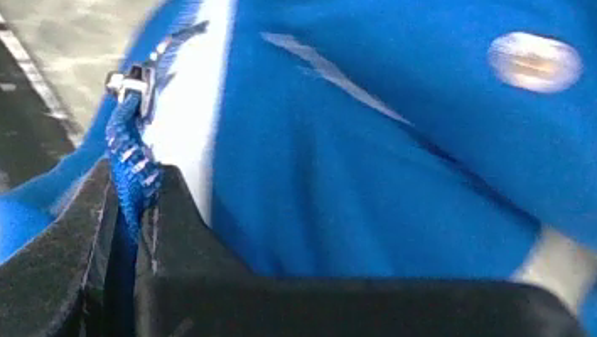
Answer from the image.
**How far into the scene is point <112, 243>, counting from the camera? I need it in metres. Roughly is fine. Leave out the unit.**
0.10

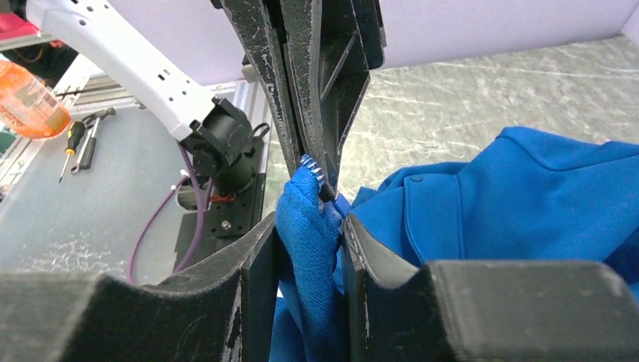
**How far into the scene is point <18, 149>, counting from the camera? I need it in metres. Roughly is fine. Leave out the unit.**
0.69

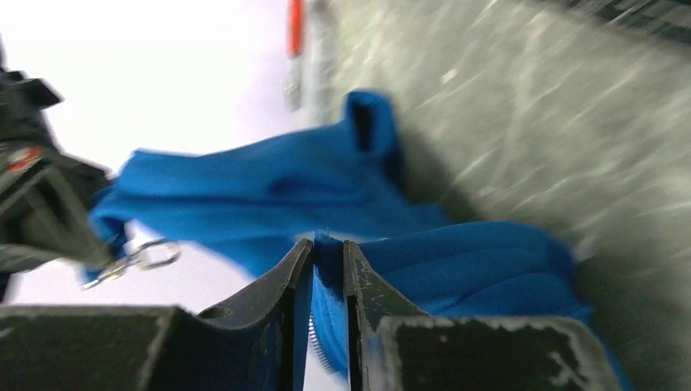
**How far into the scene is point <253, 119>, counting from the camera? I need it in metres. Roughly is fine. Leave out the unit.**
0.80

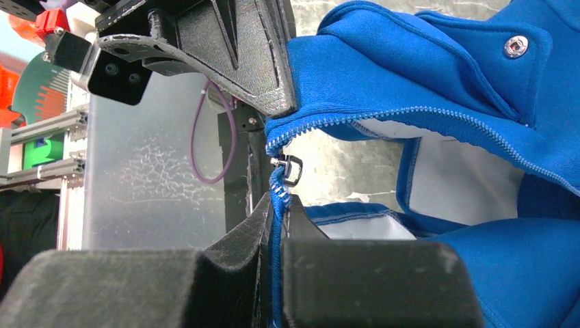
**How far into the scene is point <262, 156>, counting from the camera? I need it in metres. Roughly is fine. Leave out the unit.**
0.53

